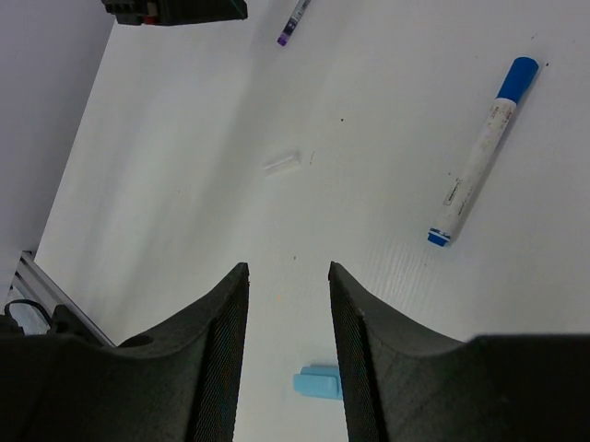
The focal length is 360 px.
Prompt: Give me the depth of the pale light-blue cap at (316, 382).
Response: 11.5 in

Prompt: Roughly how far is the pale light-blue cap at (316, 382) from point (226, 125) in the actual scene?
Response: 11.7 in

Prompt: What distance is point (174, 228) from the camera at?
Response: 17.6 in

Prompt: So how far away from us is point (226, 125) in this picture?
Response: 16.9 in

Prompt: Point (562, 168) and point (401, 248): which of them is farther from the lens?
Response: Point (401, 248)

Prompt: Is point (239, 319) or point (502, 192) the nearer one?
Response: Point (239, 319)

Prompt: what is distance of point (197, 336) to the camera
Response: 3.1 in

